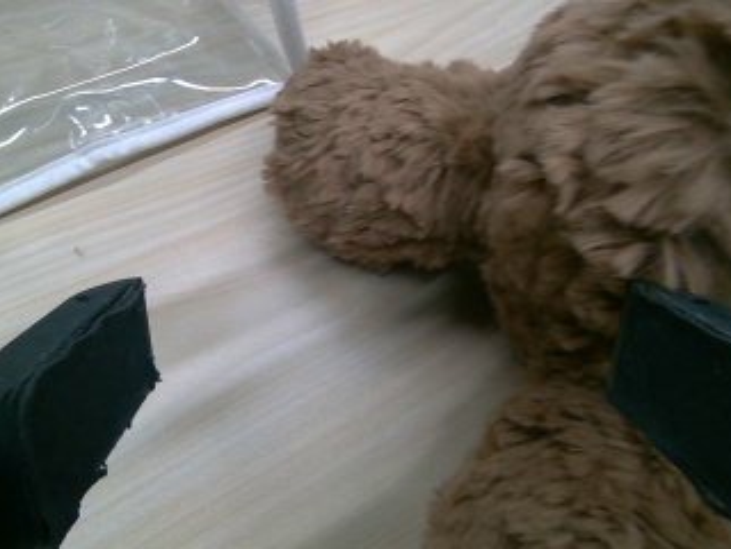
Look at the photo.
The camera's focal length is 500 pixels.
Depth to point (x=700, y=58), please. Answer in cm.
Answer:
8.7
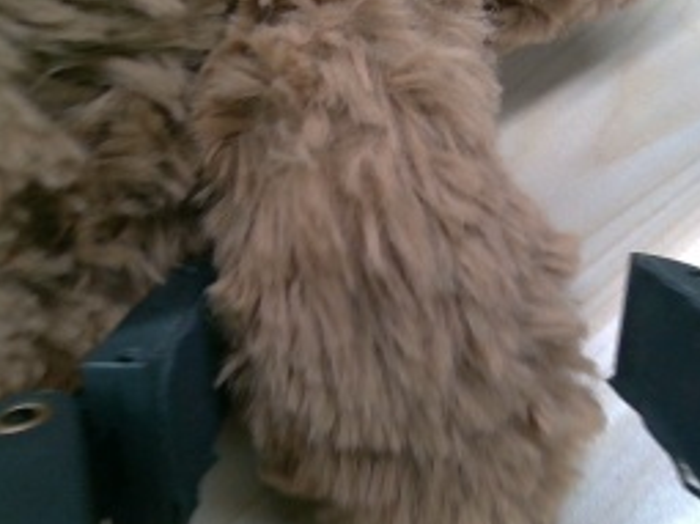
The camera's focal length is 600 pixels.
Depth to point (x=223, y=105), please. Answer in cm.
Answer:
8.0
